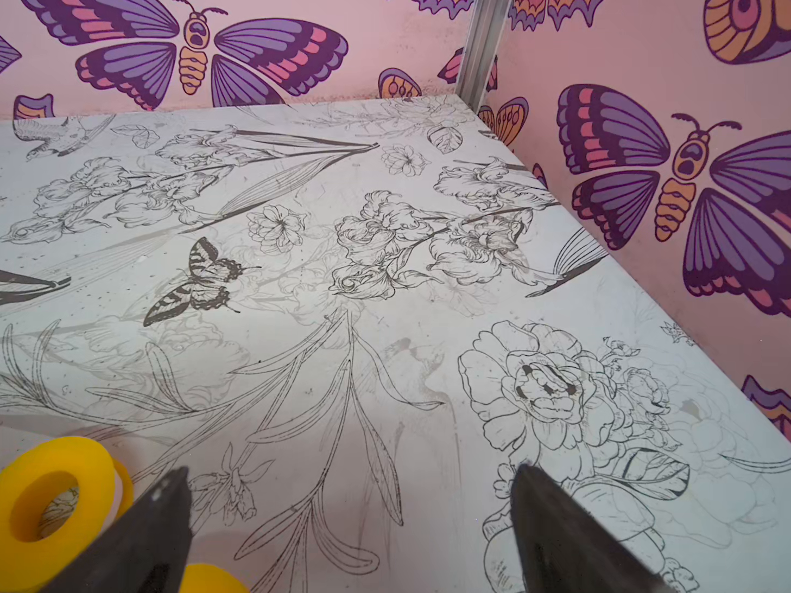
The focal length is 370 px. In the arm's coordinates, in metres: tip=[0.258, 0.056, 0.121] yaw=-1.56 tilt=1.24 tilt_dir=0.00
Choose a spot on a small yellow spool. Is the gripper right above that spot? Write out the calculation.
Small yellow spool: pixel (211, 592)
Where the gripper would land: (345, 571)
Offset right in the image ≈ -0.056 m
Offset up in the image ≈ -0.011 m
Image right, in the arm's axes = (cos(yaw), sin(yaw)) = (cos(-1.56), sin(-1.56)) = (0.011, -1.000)
Image up, in the arm's axes = (-sin(yaw), cos(yaw)) = (1.000, 0.011)
Move = offset right × image right + offset up × image up = -0.056 × (0.011, -1.000) + (-0.011) × (1.000, 0.011) = (-0.012, 0.056) m
Goal = tip + move = (0.258, 0.056) + (-0.012, 0.056) = (0.246, 0.112) m
Length of the move = √((-0.012)² + 0.056²) = 0.057 m
Lined up (within 0.02 m)? 0.057 ≥ 0.02, so no
